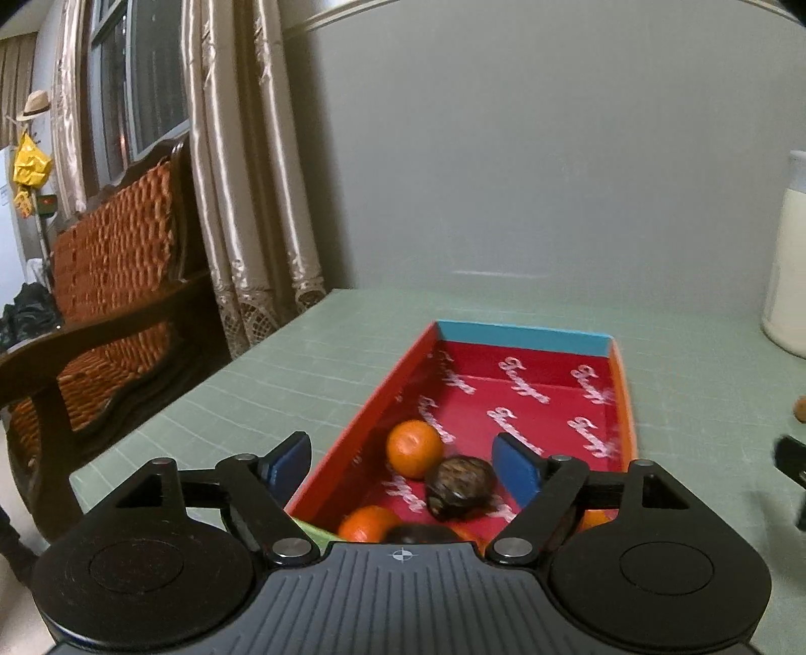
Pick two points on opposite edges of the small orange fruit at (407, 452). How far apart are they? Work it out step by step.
Physical size ≈ 4.0 cm
Edge pixels: (392, 467), (433, 428)
Apparent size = √((433 − 392)² + (467 − 428)²) = 57 px
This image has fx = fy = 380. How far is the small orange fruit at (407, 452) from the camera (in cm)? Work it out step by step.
Distance = focal length × physical size / apparent size = 380 × 4.0 / 57 = 26.7 cm
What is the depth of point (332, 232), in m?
0.711
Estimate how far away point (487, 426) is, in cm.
30.1
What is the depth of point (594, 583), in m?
0.047
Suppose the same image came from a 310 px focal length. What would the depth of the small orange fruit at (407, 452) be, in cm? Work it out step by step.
Distance = focal length × physical size / apparent size = 310 × 4.0 / 57 = 21.8 cm
